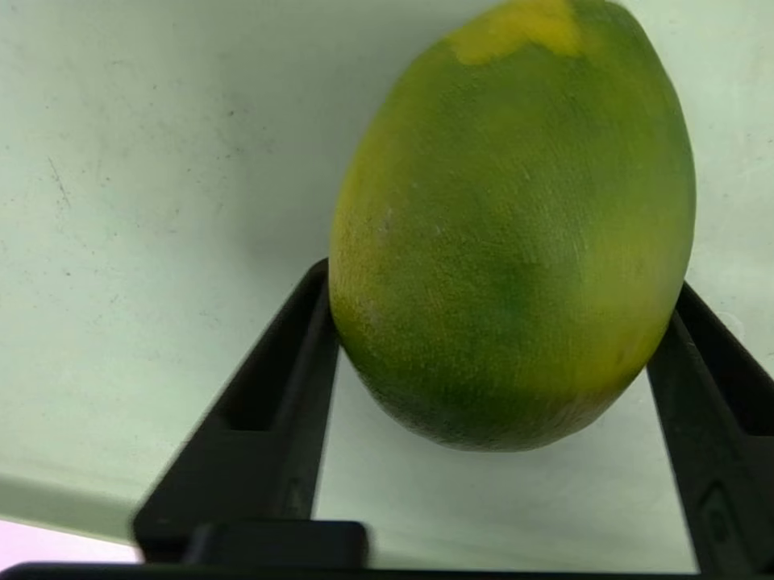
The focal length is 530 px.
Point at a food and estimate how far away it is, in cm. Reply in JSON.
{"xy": [513, 226], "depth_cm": 7.6}
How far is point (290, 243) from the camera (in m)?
0.144
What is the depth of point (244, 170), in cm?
13.7
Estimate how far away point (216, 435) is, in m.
0.076
